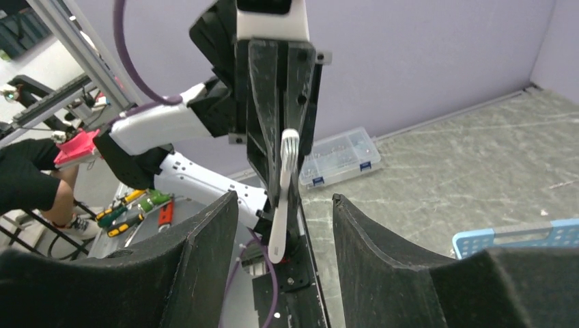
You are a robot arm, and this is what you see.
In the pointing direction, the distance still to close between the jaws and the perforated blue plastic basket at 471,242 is 12.5 cm.
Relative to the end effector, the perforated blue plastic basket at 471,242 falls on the right.
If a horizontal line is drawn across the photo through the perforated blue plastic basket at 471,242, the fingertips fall above it.
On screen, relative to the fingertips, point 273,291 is lower.
